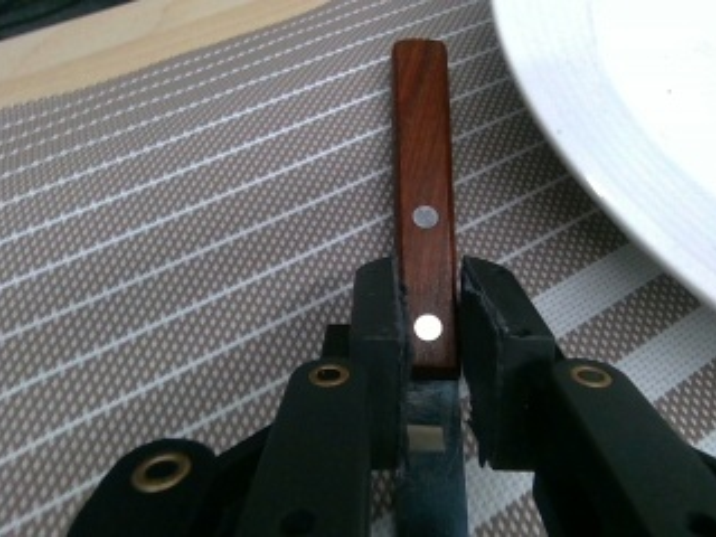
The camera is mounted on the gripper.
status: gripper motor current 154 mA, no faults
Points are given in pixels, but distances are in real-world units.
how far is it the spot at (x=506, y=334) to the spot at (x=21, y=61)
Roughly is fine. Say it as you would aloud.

twenty centimetres

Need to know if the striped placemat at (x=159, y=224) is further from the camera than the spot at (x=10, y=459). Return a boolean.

true

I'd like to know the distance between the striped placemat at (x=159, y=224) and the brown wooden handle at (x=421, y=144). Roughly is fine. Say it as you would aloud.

seven centimetres

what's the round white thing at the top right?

It's a white dish, probably a plate, only partly in view.

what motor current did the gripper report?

154 mA

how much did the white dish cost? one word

Unknown

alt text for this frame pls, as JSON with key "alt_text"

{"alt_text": "Black gripper jaws on either side of a wooden-handled utensil on a striped woven mat, next to a white dish"}

